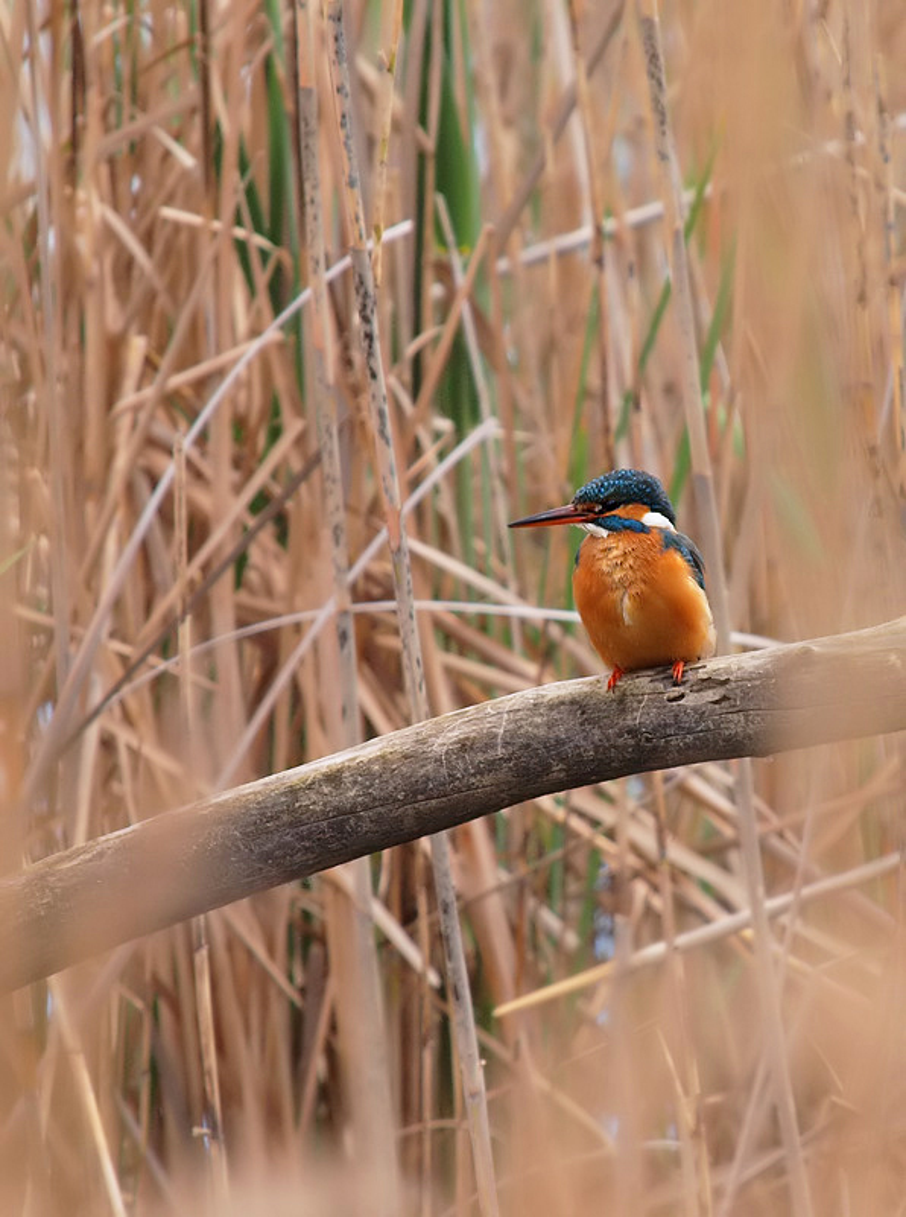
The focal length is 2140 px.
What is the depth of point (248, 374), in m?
1.32
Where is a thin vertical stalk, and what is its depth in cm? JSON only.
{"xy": [198, 927], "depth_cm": 114.9}
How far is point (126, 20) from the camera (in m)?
1.30
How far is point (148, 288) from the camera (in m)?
1.30
